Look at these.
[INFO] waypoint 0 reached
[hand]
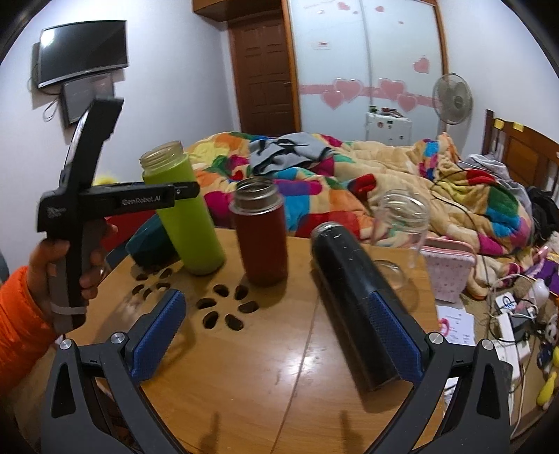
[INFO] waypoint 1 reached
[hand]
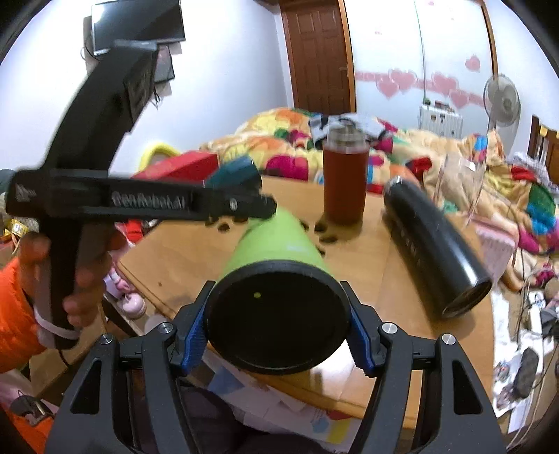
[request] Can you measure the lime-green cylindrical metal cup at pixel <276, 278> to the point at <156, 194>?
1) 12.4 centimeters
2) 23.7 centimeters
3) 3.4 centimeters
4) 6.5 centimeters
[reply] 4
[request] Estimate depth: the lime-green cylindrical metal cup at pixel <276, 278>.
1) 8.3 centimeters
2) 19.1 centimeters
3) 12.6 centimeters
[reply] 1
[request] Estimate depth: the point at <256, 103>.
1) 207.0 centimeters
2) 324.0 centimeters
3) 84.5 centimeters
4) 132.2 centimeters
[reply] 1
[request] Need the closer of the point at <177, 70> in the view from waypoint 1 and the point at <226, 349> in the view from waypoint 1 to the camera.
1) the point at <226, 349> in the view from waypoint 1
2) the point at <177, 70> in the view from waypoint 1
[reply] 1
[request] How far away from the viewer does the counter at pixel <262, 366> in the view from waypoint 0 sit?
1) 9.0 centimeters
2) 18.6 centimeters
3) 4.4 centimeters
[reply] 2
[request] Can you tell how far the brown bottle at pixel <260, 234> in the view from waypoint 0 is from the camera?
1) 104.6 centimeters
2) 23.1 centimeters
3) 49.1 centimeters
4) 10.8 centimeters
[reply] 2
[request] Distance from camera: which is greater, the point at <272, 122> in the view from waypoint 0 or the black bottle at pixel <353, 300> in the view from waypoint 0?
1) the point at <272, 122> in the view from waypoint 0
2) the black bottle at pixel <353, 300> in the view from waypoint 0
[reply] 1
